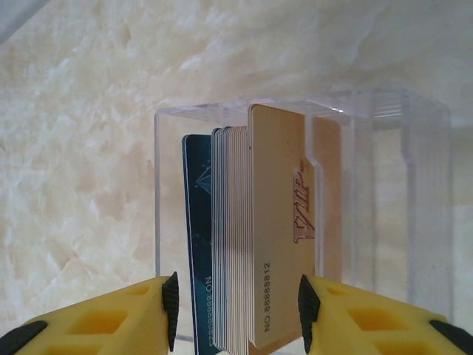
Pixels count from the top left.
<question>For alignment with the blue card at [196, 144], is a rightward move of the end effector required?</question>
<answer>nope</answer>
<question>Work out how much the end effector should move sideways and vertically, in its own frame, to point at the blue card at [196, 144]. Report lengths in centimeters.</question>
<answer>Left 2 centimeters; up 4 centimeters.</answer>
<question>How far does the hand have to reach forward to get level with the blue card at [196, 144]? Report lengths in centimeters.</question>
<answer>4 centimeters.</answer>
